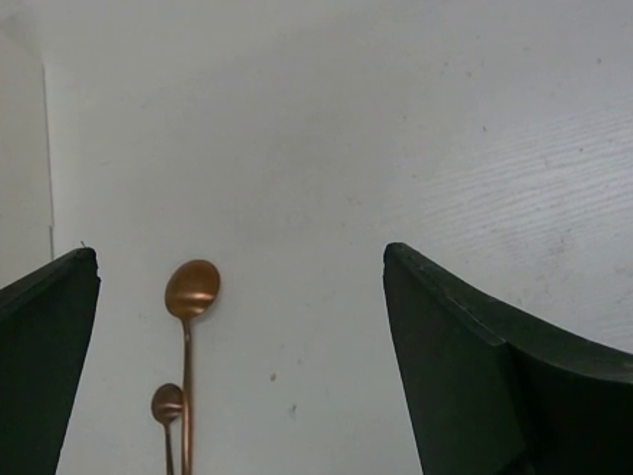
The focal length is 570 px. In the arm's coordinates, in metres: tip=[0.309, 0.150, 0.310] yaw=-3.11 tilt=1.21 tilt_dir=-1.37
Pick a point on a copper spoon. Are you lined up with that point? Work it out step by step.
Copper spoon: pixel (191, 292)
Where the gripper would land if lowered straight down: (418, 320)
Gap right in the picture ≈ -0.171 m
Gap up in the picture ≈ 0.027 m
Picture right, in the arm's axes = (cos(yaw), sin(yaw)) = (cos(-3.11), sin(-3.11)) = (-1.000, -0.032)
Picture up, in the arm's axes = (-sin(yaw), cos(yaw)) = (0.032, -1.000)
Move = gap right × picture right + gap up × picture up = -0.171 × (-1.000, -0.032) + 0.027 × (0.032, -1.000) = (0.172, -0.022) m
Target = tip + move = (0.309, 0.150) + (0.172, -0.022) = (0.481, 0.128) m
Length of the move = √(0.172² + (-0.022)²) = 0.173 m
Lined up (within 0.02 m)? 0.173 ≥ 0.02, so no
